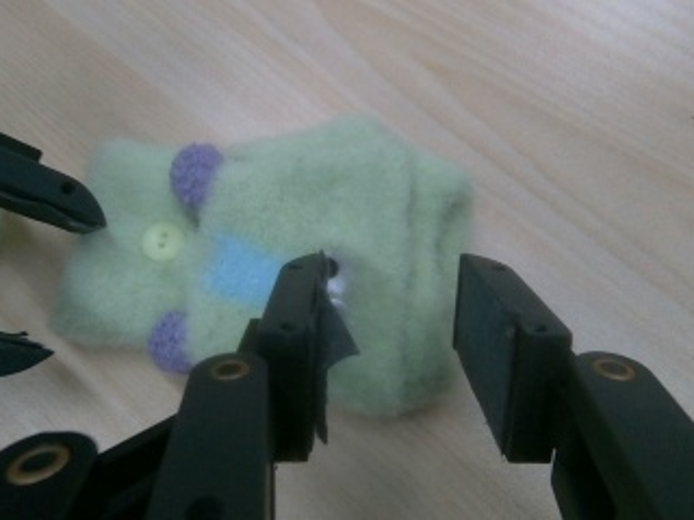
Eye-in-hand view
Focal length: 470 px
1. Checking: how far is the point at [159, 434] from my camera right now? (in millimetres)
61
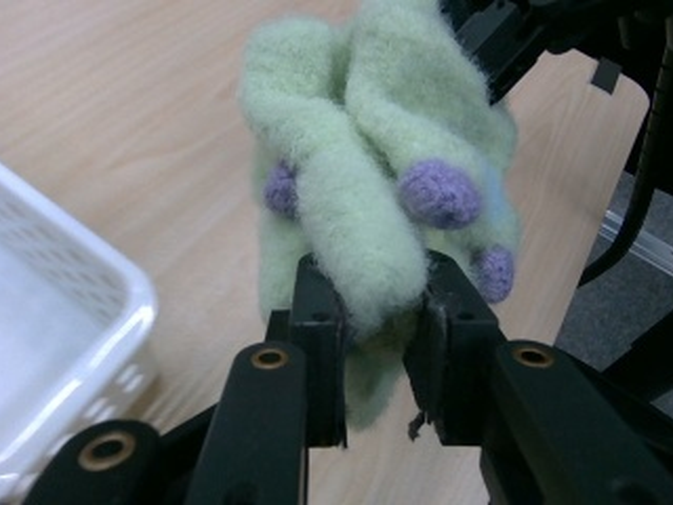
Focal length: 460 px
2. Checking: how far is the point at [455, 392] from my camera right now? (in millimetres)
71
